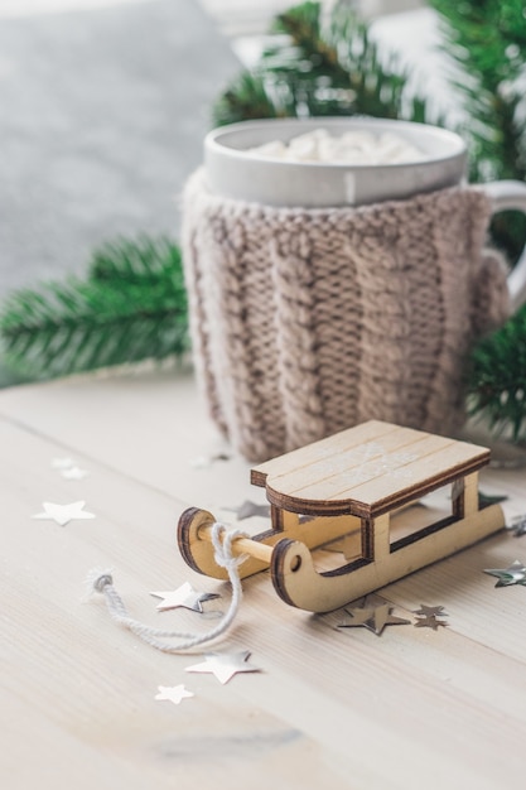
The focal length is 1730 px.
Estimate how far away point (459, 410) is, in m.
0.59
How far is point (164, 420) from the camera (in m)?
0.63
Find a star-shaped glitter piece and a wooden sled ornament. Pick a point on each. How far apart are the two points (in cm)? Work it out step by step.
Star-shaped glitter piece: pixel (225, 665), depth ≈ 45.6 cm
Wooden sled ornament: pixel (355, 514), depth ≈ 48.1 cm
Offset in the image plane ≈ 5.2 cm
Depth offset = 48.1 - 45.6 = 2.5 cm
Straight-line distance = sqrt(offset in the image plane^2 + depth offset^2) = sqrt(5.2^2 + 2.5^2) = 5.8 cm
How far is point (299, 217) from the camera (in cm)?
54.2
